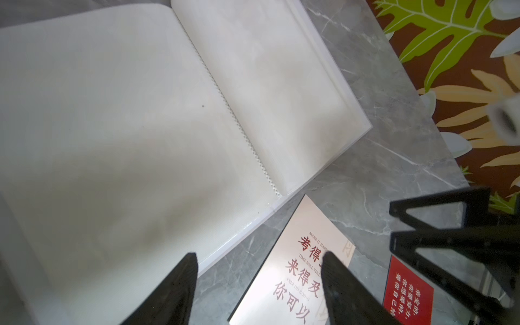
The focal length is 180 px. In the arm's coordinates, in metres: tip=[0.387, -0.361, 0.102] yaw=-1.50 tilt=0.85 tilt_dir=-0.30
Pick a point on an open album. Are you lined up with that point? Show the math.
Open album: at (140, 112)
Where the gripper would land if it went straight down: (223, 245)
Error right in the image: about -0.084 m
Error up in the image: about 0.108 m
Image right, in the arm's axes = (cos(yaw), sin(yaw)) = (cos(-1.50), sin(-1.50)) = (0.071, -0.997)
Image up, in the arm's axes = (-sin(yaw), cos(yaw)) = (0.997, 0.071)
Move = error right * image right + error up * image up = -0.084 * (0.071, -0.997) + 0.108 * (0.997, 0.071) = (0.102, 0.091) m
Goal = tip + move = (0.387, -0.361) + (0.102, 0.091) = (0.489, -0.270) m
Length of the move = sqrt(0.102^2 + 0.091^2) = 0.137 m
Lined up (within 0.02 m)? 0.137 >= 0.02, so no
